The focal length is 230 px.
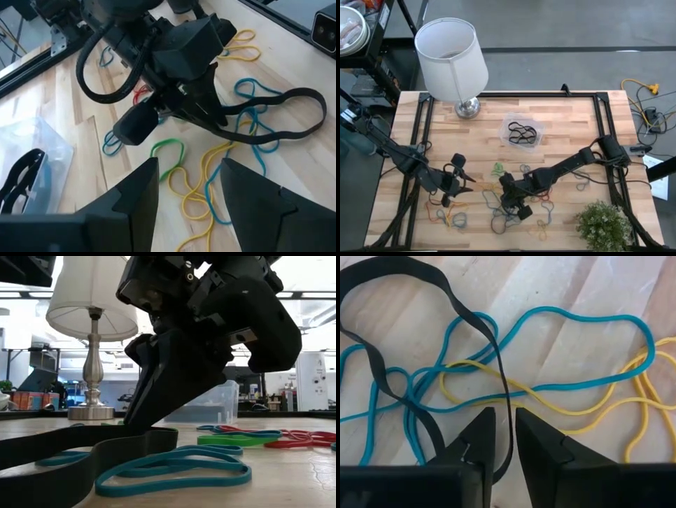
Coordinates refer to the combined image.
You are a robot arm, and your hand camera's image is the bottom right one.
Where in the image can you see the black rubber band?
(509, 412)

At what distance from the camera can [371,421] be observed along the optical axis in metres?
0.113

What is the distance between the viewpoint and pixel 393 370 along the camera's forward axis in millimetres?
123

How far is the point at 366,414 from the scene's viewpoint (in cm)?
11.4

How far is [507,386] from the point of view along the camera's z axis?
13.1 centimetres

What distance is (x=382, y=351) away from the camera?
0.126 meters

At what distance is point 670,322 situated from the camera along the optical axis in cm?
15.9

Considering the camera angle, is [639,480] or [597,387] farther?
[597,387]

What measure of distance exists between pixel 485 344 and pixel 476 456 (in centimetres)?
8.6

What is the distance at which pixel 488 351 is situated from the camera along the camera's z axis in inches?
5.29

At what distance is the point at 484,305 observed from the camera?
143 mm

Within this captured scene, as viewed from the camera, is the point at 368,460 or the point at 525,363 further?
the point at 525,363

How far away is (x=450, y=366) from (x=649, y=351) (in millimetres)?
119

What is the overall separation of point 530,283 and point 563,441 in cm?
11.4

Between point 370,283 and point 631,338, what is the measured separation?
170 millimetres

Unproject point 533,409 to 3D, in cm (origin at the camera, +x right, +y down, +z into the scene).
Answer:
(1.4, 1.5, 13.0)

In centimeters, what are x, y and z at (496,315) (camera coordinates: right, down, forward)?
(-0.7, -4.1, 14.2)

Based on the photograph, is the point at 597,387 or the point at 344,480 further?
the point at 597,387
